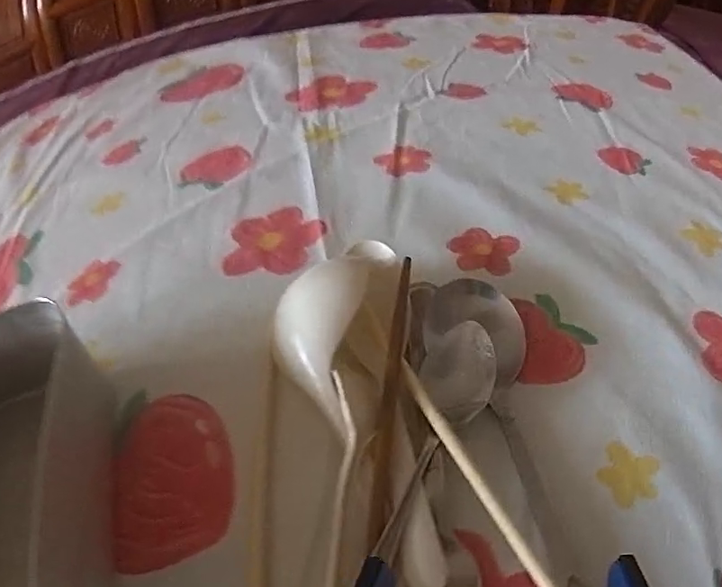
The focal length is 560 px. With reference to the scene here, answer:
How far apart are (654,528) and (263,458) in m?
0.15

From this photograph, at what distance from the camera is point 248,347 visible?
24.4cm

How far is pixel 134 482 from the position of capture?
20.3cm

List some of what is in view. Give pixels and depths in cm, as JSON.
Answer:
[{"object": "white cloth", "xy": [684, 376], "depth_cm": 20.9}]

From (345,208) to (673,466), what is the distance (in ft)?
0.69

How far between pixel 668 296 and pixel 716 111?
0.27m

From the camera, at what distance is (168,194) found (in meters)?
0.34

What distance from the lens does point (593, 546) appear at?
16.4 centimetres

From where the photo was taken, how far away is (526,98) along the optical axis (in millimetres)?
393

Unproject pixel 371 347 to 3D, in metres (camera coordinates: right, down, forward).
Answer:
(0.004, 0.020, 0.205)

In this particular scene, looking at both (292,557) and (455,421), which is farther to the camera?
(455,421)

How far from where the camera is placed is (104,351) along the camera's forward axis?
0.836ft

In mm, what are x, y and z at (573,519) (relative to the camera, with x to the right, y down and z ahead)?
(73, 79, 172)

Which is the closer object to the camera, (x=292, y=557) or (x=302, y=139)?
(x=292, y=557)

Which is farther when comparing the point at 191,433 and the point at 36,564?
the point at 191,433

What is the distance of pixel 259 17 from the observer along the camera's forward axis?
94.3 cm

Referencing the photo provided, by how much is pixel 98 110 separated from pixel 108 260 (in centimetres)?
25.7

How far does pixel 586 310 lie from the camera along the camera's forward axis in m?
0.24
